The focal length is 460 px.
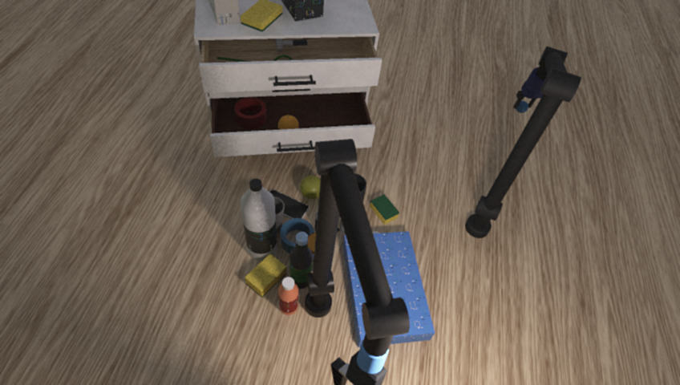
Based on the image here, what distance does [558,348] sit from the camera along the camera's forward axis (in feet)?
4.105

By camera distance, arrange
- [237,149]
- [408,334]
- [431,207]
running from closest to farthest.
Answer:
[408,334] → [237,149] → [431,207]

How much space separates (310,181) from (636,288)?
1.048 m

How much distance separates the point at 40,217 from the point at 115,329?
45.9 centimetres

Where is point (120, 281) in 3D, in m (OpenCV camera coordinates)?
(-0.609, 0.246, 1.265)

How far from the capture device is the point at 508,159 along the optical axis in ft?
3.959

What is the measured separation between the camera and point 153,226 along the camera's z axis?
54.31 inches

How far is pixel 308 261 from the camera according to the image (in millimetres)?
1188

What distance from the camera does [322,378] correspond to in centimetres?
115.1

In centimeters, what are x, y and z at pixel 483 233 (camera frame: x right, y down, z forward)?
(45.0, 12.7, 142.6)

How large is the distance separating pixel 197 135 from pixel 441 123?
0.913m

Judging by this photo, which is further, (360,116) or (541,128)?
(360,116)

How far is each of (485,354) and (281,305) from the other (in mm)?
564

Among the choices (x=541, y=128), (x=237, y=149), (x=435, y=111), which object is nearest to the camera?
(x=541, y=128)

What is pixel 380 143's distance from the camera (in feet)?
5.485

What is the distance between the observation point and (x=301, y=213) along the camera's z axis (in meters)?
1.443

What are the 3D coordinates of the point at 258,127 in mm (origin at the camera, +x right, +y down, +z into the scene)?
(-268, -216, 1503)

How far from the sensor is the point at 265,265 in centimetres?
128.7

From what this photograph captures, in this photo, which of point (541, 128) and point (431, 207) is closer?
point (541, 128)

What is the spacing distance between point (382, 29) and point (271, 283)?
1382 millimetres

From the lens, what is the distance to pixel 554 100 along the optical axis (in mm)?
1023

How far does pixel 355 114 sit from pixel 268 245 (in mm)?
576

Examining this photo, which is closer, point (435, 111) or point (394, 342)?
point (394, 342)
